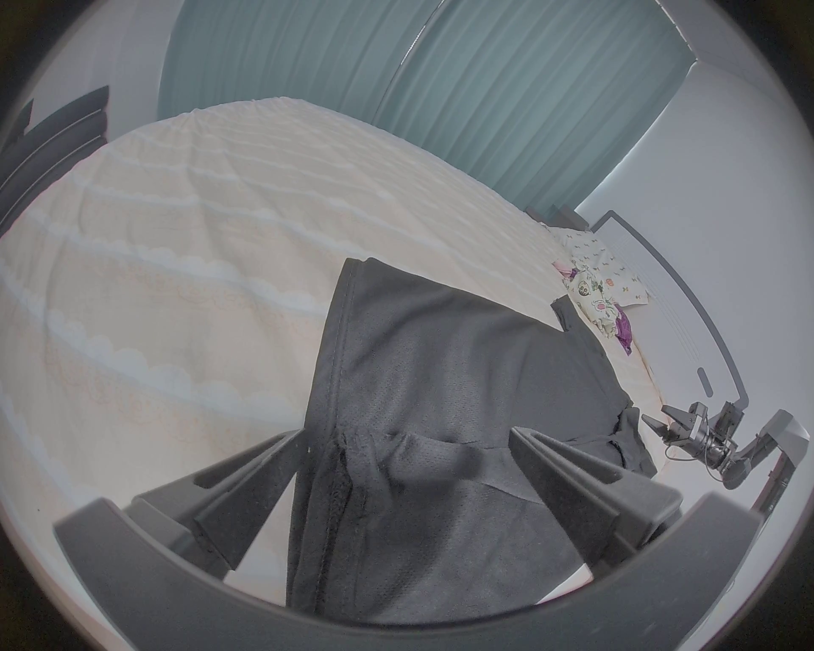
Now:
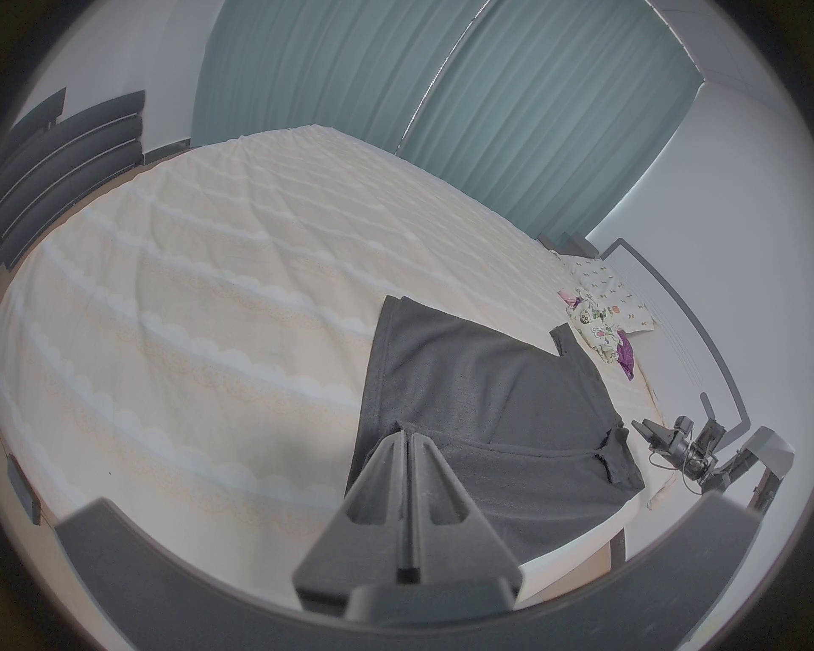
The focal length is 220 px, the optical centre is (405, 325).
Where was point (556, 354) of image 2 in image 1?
[560, 329]
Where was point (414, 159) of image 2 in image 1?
[393, 129]
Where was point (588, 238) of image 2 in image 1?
[577, 210]
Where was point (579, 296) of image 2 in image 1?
[575, 268]
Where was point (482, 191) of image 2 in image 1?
[466, 162]
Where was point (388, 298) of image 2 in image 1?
[349, 261]
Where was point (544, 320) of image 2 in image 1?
[543, 291]
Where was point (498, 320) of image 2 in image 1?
[495, 290]
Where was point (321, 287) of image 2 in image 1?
[256, 253]
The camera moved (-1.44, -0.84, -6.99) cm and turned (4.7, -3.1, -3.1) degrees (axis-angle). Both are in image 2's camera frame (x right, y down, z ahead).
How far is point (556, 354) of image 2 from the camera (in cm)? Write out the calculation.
Same point in image 1: (560, 329)
Lens distortion: too large to triangulate
Depth: about 40.2 cm
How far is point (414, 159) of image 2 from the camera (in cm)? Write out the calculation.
Same point in image 1: (393, 129)
Lens distortion: too large to triangulate
Depth: about 124.3 cm
